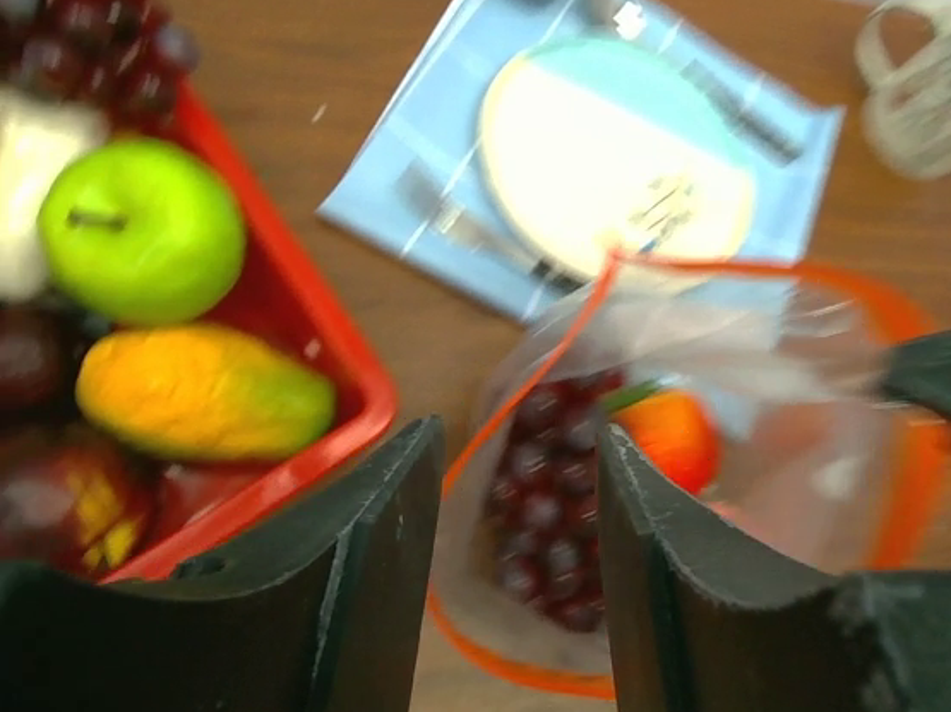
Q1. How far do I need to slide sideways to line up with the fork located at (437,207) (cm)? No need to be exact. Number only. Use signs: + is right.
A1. -6

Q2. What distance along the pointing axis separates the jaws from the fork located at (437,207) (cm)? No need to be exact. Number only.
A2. 26

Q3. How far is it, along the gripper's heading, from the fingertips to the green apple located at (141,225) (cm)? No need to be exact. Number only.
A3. 13

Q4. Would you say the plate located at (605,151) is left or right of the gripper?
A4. right

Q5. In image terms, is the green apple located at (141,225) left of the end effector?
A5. yes

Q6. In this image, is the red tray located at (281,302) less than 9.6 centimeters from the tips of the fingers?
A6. no

